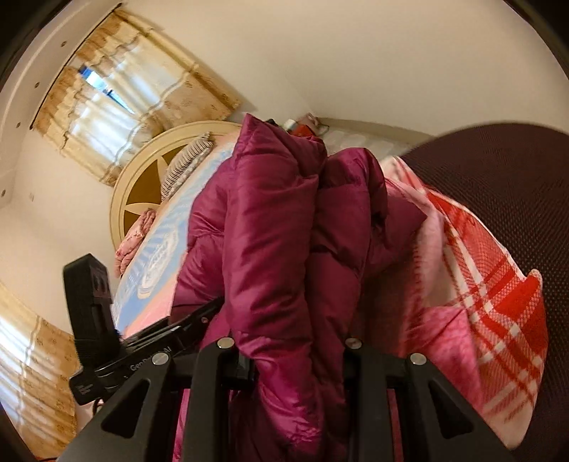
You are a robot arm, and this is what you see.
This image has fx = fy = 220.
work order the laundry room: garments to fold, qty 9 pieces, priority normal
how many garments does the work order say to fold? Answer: the work order says to fold 9 pieces.
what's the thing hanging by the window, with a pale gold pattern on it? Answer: a curtain
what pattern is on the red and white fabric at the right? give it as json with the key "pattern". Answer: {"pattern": "checked"}
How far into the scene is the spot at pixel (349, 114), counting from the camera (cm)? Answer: 142.1
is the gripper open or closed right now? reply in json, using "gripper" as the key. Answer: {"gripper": "closed"}
